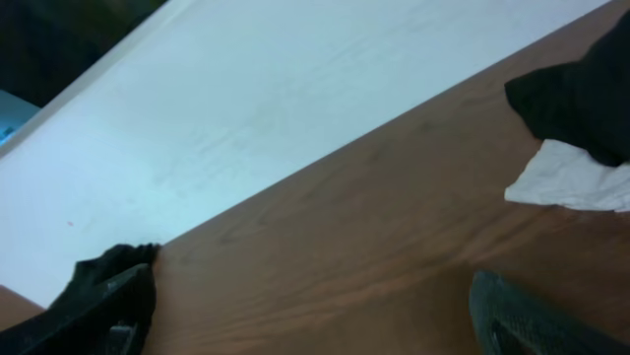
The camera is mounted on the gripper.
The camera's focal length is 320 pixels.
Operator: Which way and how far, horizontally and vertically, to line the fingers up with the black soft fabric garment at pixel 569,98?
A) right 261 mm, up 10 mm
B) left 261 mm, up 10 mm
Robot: A)
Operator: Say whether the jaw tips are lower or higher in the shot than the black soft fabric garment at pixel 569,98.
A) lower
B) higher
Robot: A)
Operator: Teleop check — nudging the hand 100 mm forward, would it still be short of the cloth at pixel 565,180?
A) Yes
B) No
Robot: A)
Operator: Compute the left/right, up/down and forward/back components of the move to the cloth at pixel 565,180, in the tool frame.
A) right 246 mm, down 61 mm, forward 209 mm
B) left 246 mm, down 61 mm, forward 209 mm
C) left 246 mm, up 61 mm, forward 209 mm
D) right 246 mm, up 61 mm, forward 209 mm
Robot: A)
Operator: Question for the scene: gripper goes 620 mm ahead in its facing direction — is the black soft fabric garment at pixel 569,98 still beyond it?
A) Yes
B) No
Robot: B)
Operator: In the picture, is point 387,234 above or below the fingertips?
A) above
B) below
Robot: A)
